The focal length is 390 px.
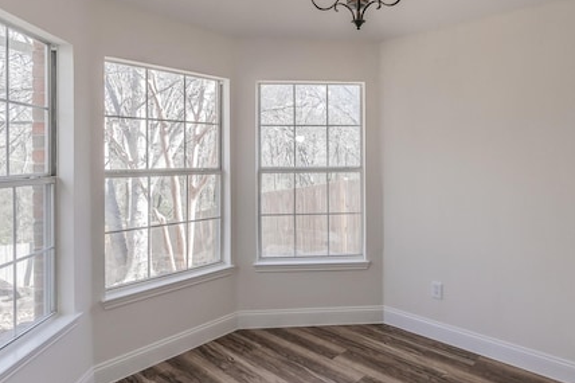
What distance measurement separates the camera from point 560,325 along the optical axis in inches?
91.8

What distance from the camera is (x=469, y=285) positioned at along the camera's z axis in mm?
2750

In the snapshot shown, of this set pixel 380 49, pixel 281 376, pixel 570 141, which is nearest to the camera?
pixel 570 141

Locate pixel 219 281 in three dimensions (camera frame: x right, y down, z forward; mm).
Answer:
(-510, 692, 3194)

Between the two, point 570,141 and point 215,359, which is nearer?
point 570,141

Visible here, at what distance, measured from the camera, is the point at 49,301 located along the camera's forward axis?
2336 mm

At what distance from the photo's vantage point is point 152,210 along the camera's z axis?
2.85 meters

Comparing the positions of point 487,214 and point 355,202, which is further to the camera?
point 355,202

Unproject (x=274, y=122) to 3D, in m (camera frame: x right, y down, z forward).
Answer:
(-0.09, -0.58, 3.23)

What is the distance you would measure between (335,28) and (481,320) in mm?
2399

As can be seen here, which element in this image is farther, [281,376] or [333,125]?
[333,125]

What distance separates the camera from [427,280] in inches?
118

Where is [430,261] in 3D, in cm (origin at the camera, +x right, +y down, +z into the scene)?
(112, 54, 295)

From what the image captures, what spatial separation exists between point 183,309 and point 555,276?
253 centimetres

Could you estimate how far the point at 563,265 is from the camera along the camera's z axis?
2.29m

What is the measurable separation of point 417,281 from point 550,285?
0.95 meters

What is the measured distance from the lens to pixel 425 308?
9.90 feet

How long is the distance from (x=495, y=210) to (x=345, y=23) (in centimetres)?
173

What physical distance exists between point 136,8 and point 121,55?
340 millimetres

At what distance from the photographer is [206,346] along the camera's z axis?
121 inches

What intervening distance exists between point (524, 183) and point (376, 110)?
127 cm

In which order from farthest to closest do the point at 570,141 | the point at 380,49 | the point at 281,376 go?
the point at 380,49, the point at 281,376, the point at 570,141

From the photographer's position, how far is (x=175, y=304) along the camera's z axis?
2939 mm
